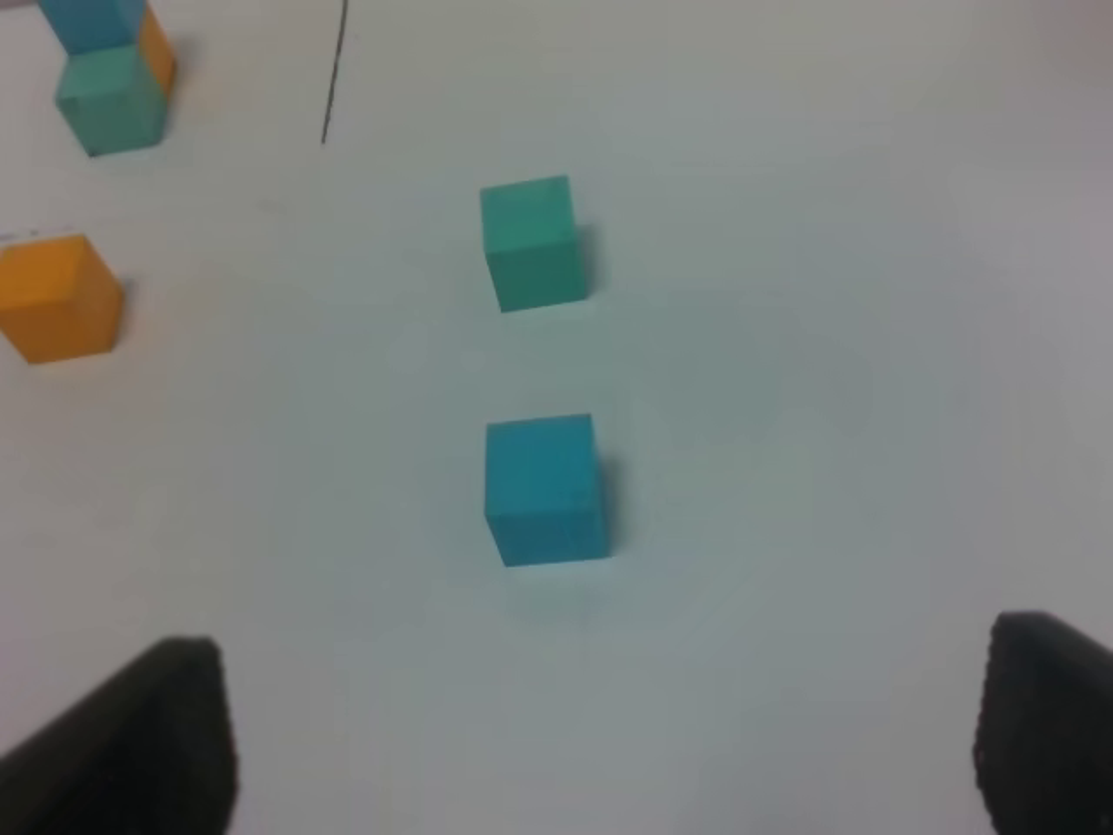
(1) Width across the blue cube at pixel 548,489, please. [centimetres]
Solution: 4.2 cm
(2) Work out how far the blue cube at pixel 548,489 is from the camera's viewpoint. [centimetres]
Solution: 37.0 cm
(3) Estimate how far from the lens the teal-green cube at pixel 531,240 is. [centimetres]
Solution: 45.5 cm
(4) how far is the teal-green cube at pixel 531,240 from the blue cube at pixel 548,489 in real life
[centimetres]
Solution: 13.3 cm
